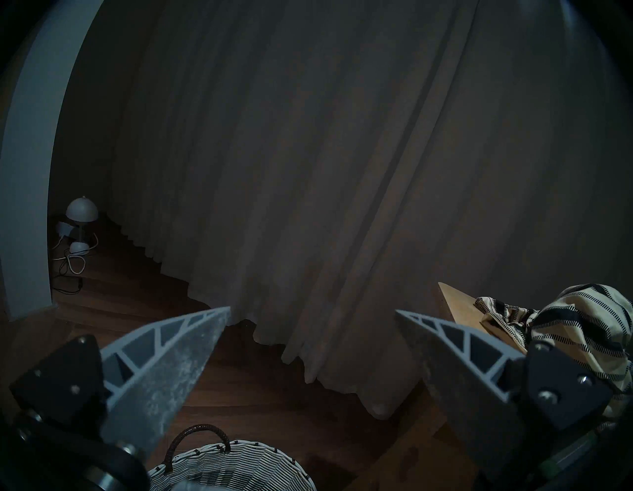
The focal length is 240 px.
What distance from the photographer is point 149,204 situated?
1.332 m

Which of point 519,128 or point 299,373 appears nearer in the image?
point 519,128

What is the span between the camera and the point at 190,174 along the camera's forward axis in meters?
1.165

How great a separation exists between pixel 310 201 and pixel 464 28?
0.874 m

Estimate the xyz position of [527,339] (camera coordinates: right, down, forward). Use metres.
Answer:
(0.220, 0.097, 0.207)

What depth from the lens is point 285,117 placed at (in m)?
0.949

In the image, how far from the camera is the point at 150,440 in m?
0.057

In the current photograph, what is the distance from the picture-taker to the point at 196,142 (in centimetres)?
113.5

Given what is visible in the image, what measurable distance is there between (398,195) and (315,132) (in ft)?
1.351

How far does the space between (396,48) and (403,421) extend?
1449mm

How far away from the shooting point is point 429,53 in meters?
0.733

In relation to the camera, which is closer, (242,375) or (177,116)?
(242,375)

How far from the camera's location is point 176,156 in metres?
1.198

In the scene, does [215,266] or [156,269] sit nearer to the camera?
[215,266]

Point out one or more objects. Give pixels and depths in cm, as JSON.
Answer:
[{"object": "laundry hamper", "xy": [236, 462], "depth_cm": 41.3}]

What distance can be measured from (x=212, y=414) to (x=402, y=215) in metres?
0.955

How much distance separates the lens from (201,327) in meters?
0.087

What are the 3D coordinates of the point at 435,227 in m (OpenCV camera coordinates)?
(0.439, -0.061, 0.835)
